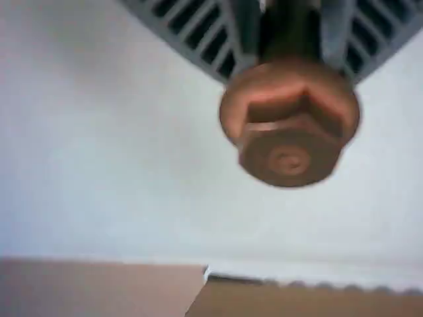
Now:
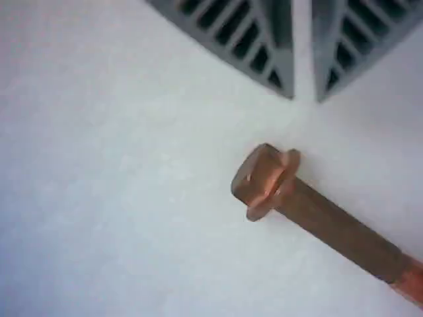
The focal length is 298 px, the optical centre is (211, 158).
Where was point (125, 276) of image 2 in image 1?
out of view
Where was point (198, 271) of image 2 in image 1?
out of view
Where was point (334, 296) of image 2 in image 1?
out of view
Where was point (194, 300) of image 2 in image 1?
out of view
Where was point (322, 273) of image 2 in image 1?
out of view
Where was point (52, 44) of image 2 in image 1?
out of view
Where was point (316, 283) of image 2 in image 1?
out of view
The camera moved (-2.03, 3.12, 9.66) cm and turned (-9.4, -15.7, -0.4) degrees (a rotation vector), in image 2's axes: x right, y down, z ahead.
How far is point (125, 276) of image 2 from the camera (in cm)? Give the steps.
In image 1: out of view, so can't triangulate
Depth ≈ 15.2 cm
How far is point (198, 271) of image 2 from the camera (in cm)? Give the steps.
In image 1: out of view, so can't triangulate
Depth ≈ 15.2 cm
